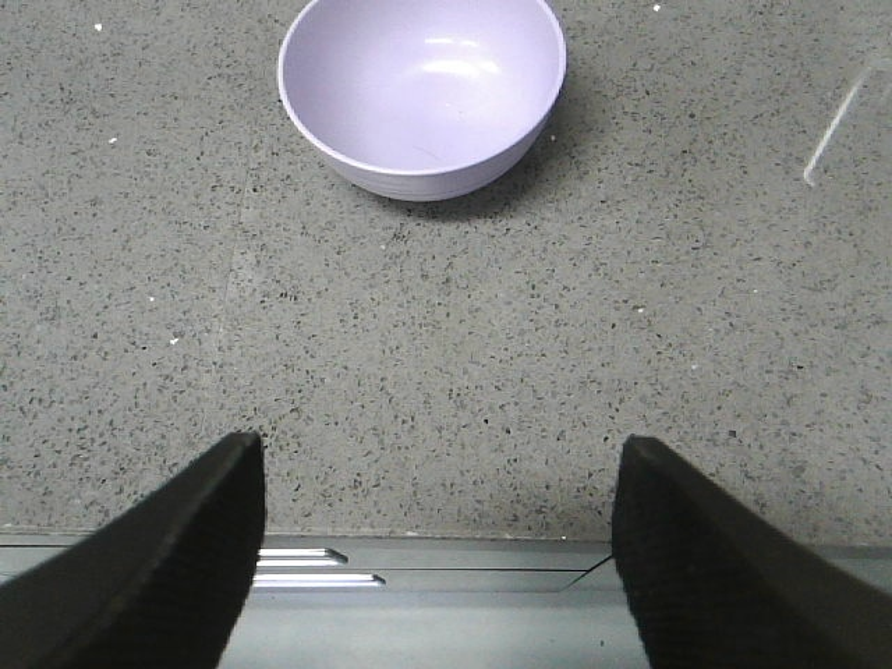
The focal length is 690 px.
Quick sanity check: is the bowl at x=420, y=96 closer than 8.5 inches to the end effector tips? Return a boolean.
False
